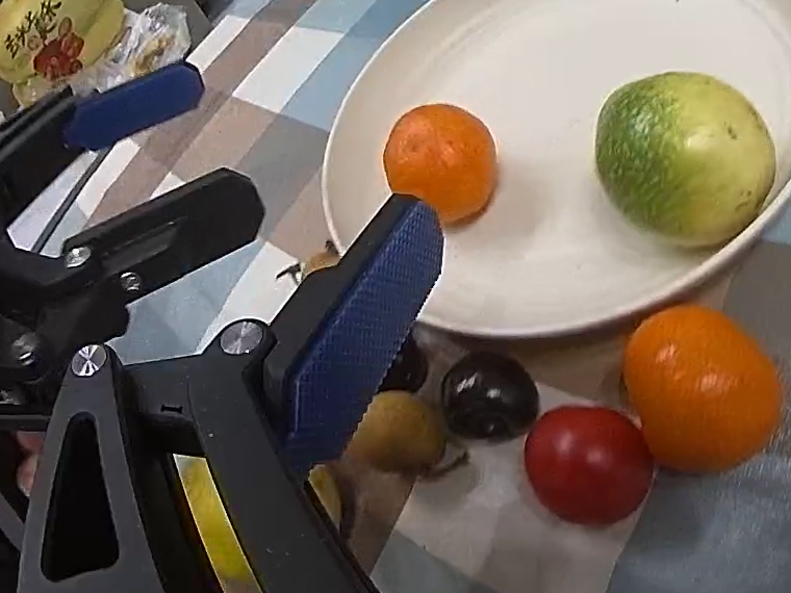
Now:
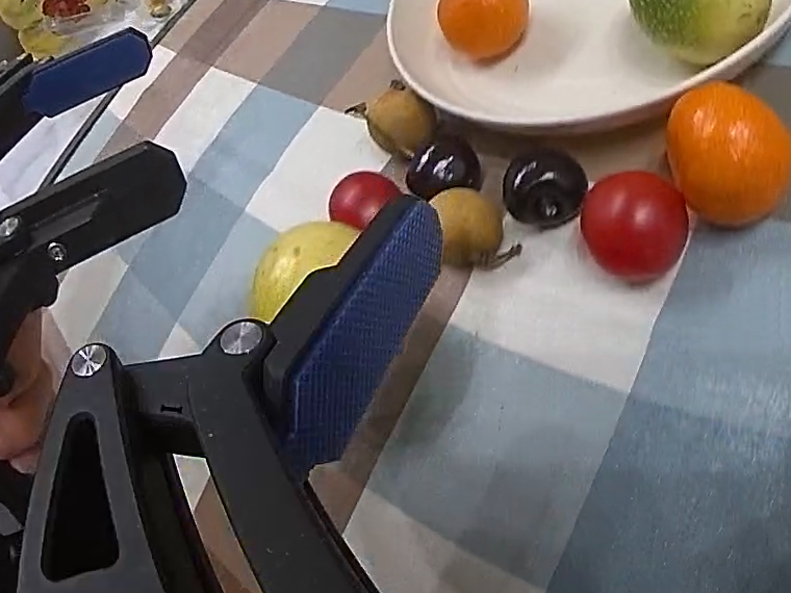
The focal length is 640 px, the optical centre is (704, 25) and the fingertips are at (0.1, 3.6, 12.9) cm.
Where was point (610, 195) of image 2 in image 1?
[557, 432]
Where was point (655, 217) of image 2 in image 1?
[610, 462]
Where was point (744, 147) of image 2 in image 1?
[716, 400]
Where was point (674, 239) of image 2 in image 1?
[635, 482]
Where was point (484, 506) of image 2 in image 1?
out of view
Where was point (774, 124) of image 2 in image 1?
[756, 366]
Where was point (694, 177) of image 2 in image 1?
[656, 429]
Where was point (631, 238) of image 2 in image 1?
[583, 480]
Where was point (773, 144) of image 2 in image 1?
[751, 396]
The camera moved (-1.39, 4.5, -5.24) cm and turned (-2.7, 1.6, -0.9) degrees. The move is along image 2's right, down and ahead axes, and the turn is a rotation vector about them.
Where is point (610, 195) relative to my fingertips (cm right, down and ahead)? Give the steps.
In image 1: (557, 432)
Lens distortion: too large to triangulate
Depth ≈ 18.9 cm
Right of the camera ≈ -2.9 cm
Down from the camera ≈ 5.2 cm
From the fingertips = (right, down, depth) - fingertips = (-2.9, 5.2, 18.9) - (0.1, 3.6, 12.9) = (-3.0, 1.6, 6.0) cm
Between the fingers? no
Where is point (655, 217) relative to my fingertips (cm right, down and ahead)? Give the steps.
In image 1: (610, 462)
Lens distortion: too large to triangulate
Depth ≈ 18.5 cm
Right of the camera ≈ -1.5 cm
Down from the camera ≈ 5.8 cm
From the fingertips = (right, down, depth) - fingertips = (-1.5, 5.8, 18.5) - (0.1, 3.6, 12.9) = (-1.6, 2.2, 5.6) cm
Between the fingers? no
